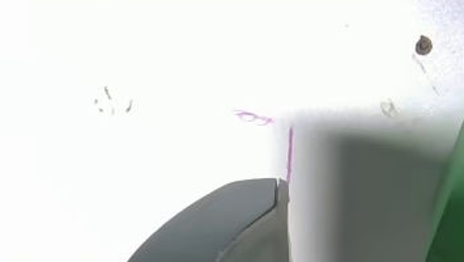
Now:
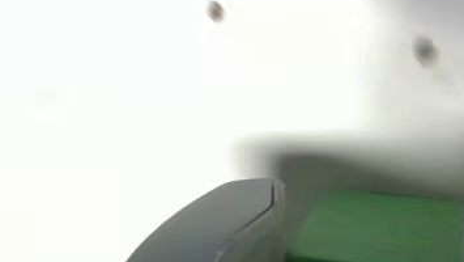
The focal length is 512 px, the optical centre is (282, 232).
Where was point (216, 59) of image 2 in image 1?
[416, 86]
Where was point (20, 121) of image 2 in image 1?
[218, 135]
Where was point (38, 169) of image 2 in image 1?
[227, 177]
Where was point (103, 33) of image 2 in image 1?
[313, 61]
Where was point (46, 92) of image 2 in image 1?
[248, 110]
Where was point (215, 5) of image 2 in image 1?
[423, 40]
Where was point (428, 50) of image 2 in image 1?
out of view
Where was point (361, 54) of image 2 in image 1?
out of view
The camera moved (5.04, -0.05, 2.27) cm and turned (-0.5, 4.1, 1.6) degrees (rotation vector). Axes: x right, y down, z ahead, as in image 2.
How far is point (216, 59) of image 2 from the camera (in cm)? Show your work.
In image 1: (416, 86)
Lens distortion: small
Corrected for the turn = (416, 86) rotated by (0.5, -4.1, -1.6) degrees = (374, 80)
Disparity in x = 374 - 216 = 158 px
Pixels from centre = 374 - 282 = 92 px
Depth = (focal length * move right - pixels from centre * move ahead) / disparity = (512 * 5.04 - 92 * 2.27) / 158 = (2580.48 - 208.84) / 158 = 2371.64 / 158 = 15.0 cm
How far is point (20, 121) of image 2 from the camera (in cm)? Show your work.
In image 1: (218, 135)
Lens distortion: small
Corrected for the turn = (218, 135) rotated by (0.5, -4.1, -1.6) degrees = (177, 132)
Disparity in x = 177 - 20 = 157 px
Pixels from centre = 177 - 282 = -105 px
Depth = (focal length * move right - pixels from centre * move ahead) / disparity = (512 * 5.04 - (-105) * 2.27) / 157 = (2580.48 - (-238.35)) / 157 = 2818.83 / 157 = 18.0 cm
